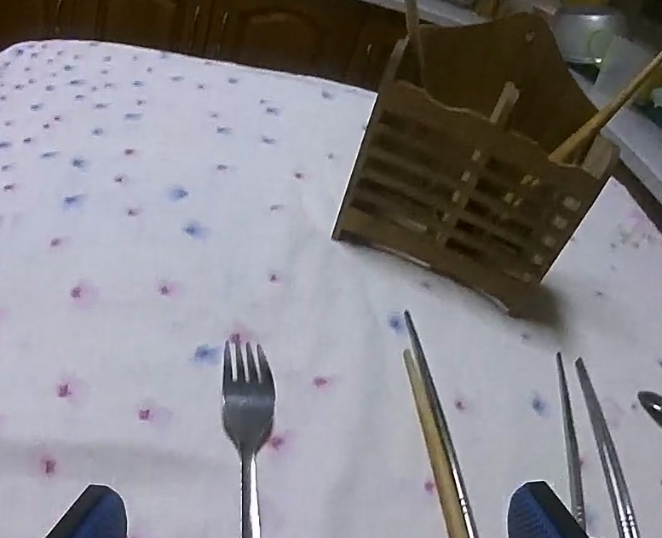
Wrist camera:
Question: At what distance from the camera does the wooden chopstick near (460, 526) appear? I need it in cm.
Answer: 21.0

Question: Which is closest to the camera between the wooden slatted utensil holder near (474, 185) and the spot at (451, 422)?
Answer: spot at (451, 422)

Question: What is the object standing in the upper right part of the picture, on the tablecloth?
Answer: It is a brown wooden utensil holder with a slatted front.

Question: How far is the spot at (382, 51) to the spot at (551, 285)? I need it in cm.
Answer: 100.3

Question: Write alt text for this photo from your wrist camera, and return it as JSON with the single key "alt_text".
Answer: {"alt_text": "A fork, chopsticks and a wooden utensil holder on a white tablecloth with small pink and blue flowers."}

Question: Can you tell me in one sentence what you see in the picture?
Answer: I see a table covered with a white floral cloth, with a metal fork, several chopsticks and the edge of another shiny utensil laid out in front of a slatted wooden holder.

